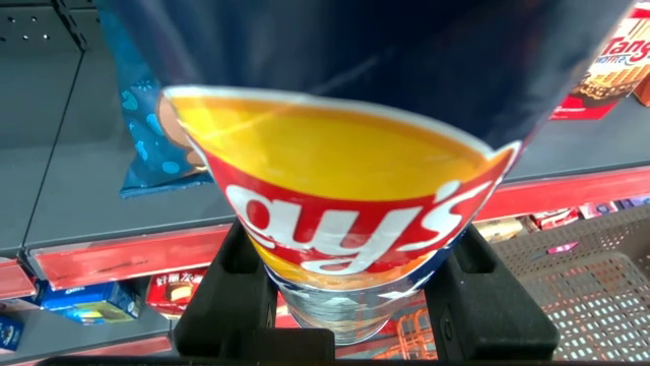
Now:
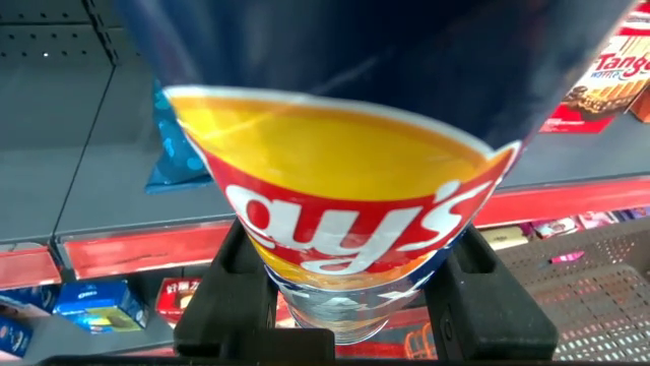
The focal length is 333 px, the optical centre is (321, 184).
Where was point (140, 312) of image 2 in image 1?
[132, 303]
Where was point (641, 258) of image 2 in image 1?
[635, 246]
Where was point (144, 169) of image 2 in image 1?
[119, 171]
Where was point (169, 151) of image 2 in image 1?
[142, 155]
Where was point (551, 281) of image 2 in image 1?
[544, 270]
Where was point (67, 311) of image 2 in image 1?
[55, 307]
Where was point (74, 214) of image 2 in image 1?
[45, 222]
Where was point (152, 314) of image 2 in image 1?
[144, 305]
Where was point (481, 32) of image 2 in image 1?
on the gripper
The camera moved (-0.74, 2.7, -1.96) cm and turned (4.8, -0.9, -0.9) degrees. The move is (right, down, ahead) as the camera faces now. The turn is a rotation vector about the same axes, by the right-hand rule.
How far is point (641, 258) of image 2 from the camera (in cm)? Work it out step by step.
Match in image 1: (635, 246)
Lens distortion: small
Without the rotation = (635, 246) rotated by (-4.8, 0.9, 0.9) degrees = (650, 282)
Parallax in y = 282 - 258 = 24 px
Pixels from centre = 282 - 184 = 98 px
Depth = (focal length · move down - pixels from centre · move ahead) / parallax = (333 · 2.7 - 98 · (-1.96)) / 24 = (899.1 - (-192.08)) / 24 = 1091.18 / 24 = 45.5 cm
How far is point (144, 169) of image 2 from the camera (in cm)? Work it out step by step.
Match in image 1: (119, 171)
Lens distortion: small
Without the rotation = (119, 171) rotated by (-4.8, 0.9, 0.9) degrees = (126, 196)
Parallax in y = 196 - 169 = 27 px
Pixels from centre = 196 - 184 = 12 px
Depth = (focal length · move down - pixels from centre · move ahead) / parallax = (333 · 2.7 - 12 · (-1.96)) / 27 = (899.1 - (-23.52)) / 27 = 922.62 / 27 = 34.2 cm
